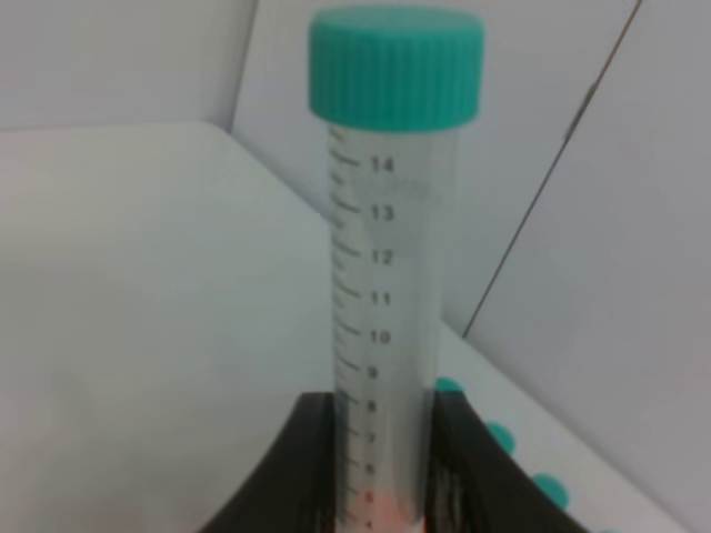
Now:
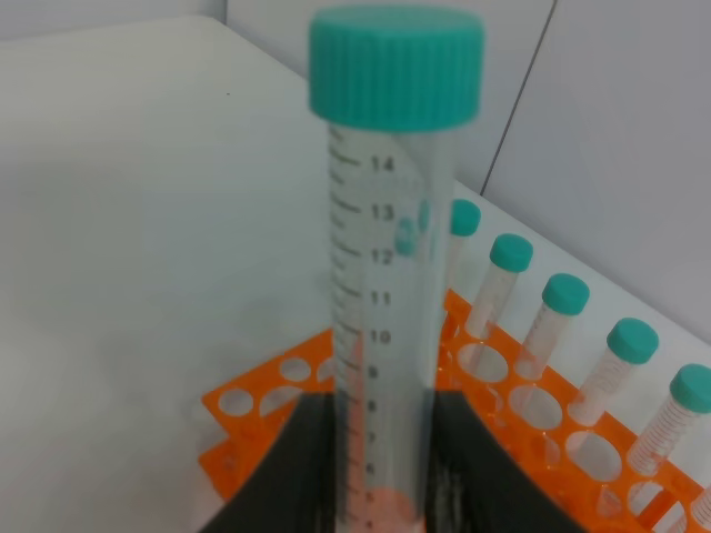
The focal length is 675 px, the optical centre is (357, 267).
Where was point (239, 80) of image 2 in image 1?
[237, 194]
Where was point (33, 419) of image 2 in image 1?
out of view
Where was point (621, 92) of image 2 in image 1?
[609, 268]
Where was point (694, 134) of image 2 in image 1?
[678, 320]
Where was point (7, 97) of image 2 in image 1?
[1, 196]
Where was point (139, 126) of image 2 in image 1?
[131, 237]
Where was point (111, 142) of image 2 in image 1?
[100, 253]
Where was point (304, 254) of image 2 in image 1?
[281, 392]
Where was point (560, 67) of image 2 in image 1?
[551, 233]
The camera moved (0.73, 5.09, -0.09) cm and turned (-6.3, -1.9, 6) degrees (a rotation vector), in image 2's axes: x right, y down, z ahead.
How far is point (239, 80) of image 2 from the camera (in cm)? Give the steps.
Same point in image 1: (237, 194)
Lens distortion: small
Without the rotation = (237, 194) rotated by (6.3, 1.9, -6) degrees = (247, 130)
Parallax in y = 130 - 80 = 50 px
Pixels from centre = 130 - 267 = -137 px
Depth = (focal length * move down - pixels from centre * move ahead) / parallax = (675 * 5.09 - (-137) * (-0.09)) / 50 = (3435.75 - 12.33) / 50 = 3423.42 / 50 = 68.5 cm
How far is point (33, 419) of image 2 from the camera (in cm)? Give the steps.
Same point in image 1: out of view, so can't triangulate
Depth: about 35.6 cm
